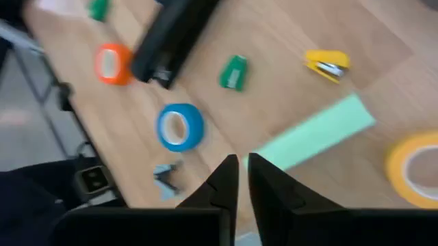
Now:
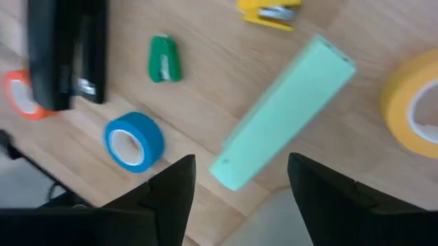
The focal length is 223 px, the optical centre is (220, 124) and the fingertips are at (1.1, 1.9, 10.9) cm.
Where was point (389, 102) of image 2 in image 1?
[392, 153]
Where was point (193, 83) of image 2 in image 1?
[248, 97]
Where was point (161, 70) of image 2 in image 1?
[229, 79]
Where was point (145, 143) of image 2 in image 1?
[192, 129]
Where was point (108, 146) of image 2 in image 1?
[159, 123]
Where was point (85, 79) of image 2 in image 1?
[164, 67]
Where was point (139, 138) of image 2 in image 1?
[190, 124]
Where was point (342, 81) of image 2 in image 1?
[360, 127]
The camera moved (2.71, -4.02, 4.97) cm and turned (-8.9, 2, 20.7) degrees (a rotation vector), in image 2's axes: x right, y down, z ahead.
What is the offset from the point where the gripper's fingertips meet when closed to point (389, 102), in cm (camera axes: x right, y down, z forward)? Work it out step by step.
In image 1: (392, 153)
Lens distortion: small
Without the rotation = (392, 153) rotated by (8.9, -2, -20.7) degrees = (375, 58)
Disparity in y = 58 − 102 = -44 px
Pixels from centre = 58 − 124 = -66 px
Depth = (focal length × move down − pixels from centre × move ahead) ÷ disparity = (223 × (-4.02) − (-66) × 4.97) ÷ (-44) = (-896.46 − (-328.02)) ÷ (-44) = -568.44 ÷ (-44) = 12.9 cm
Right of the camera ≈ 10.0 cm
Down from the camera ≈ -1.3 cm
From the fingertips = (right, down, depth) − fingertips = (10.0, -1.3, 12.9) − (1.1, 1.9, 10.9) = (8.9, -3.2, 2.0) cm
Between the fingers? no
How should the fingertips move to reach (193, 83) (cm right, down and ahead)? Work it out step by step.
In image 1: (248, 97)
Lens distortion: small
Without the rotation = (248, 97) rotated by (8.9, -2, -20.7) degrees = (223, 55)
Disparity in x = 223 − 193 = 30 px
Pixels from centre = 223 − 220 = 3 px
Depth = (focal length × move right − pixels from centre × move ahead) ÷ disparity = (223 × 2.71 − 3 × 4.97) ÷ 30 = (604.33 − 14.91) ÷ 30 = 589.42 ÷ 30 = 19.6 cm
Right of the camera = (x − centre x) × depth ÷ focal length = (193 − 220) × 19.6 ÷ 223 = -2.4 cm
Down from the camera = (y − centre y) × depth ÷ focal length = (83 − 124) × 19.6 ÷ 223 = -3.6 cm
From the fingertips = (right, down, depth) − fingertips = (-2.4, -3.6, 19.6) − (1.1, 1.9, 10.9) = (-3.5, -5.5, 8.7) cm
Between the fingers? no
